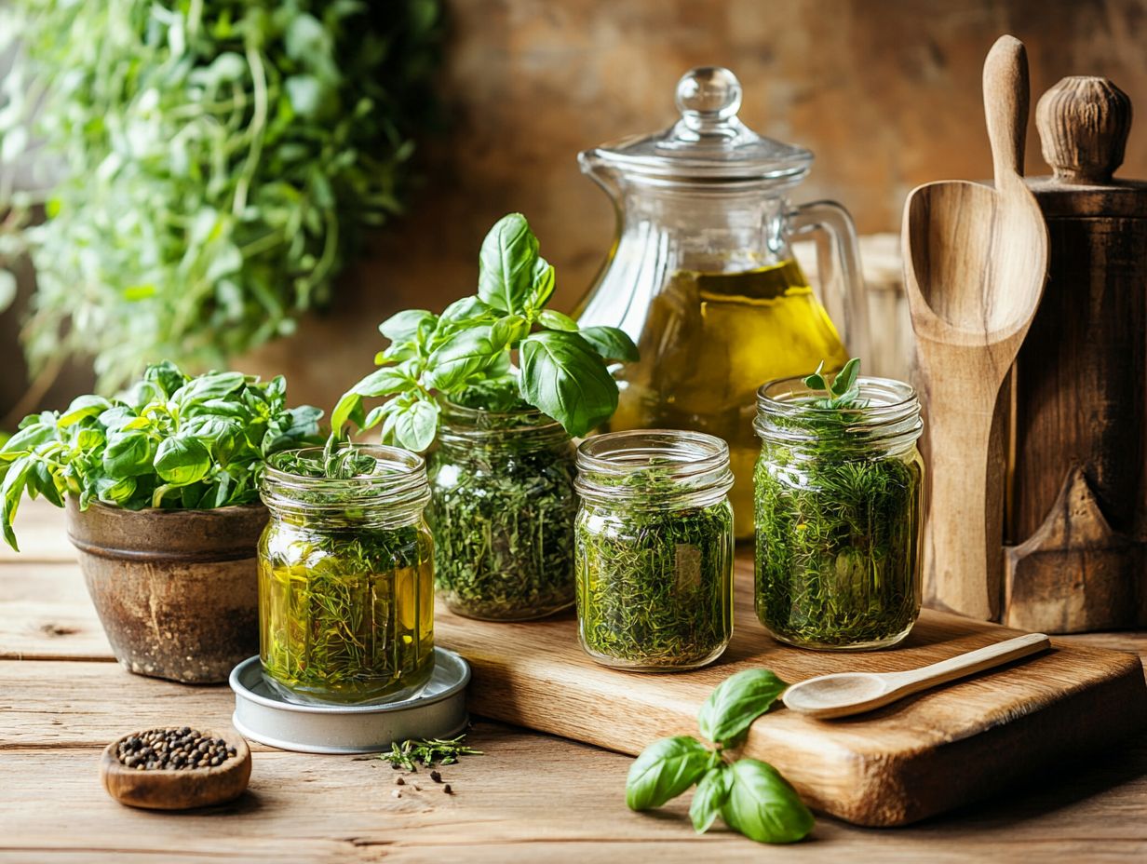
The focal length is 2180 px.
distance camera the spot at (593, 382)
Answer:
~975 millimetres.
Which is the more distant of the jar of green herbs near (839, 509) and the glass jar near (717, 273)?
Answer:
The glass jar.
How far does the camera sit from the wooden scoop near (973, 339)?
Answer:
~1035 millimetres.
Would you say the spot at (752, 198) or the spot at (819, 466) is farther from the camera?
Answer:
The spot at (752, 198).
Range to the spot at (980, 492)?
Answer:
~1050 millimetres.
Report the point-to-point distance between the jar of green herbs near (839, 509) and the glass jar near (717, 273).
Answer:
~199 millimetres.
